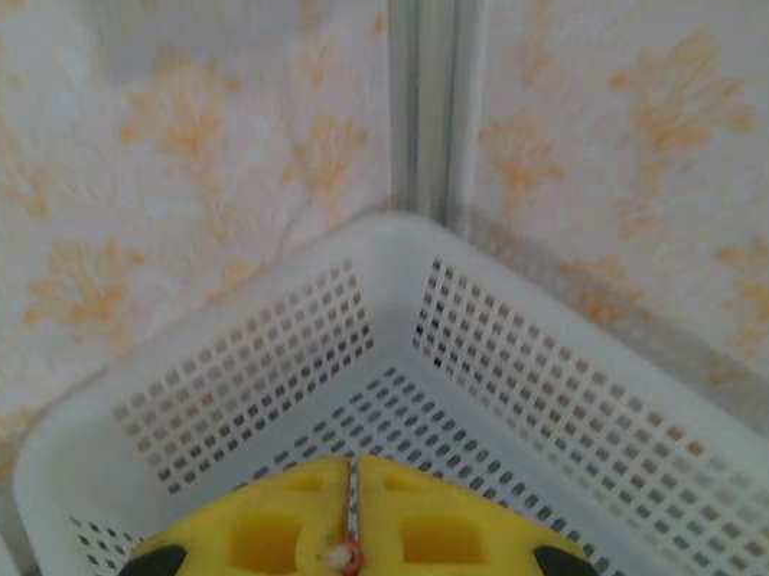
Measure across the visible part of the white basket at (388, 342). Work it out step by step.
Physical size ≈ 32.4 cm
Edge pixels: (45, 419), (729, 419)
Size in pixels = 729 − 45 = 684 px
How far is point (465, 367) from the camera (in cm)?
36.7
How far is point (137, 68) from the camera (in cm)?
22.5
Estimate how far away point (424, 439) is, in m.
0.36
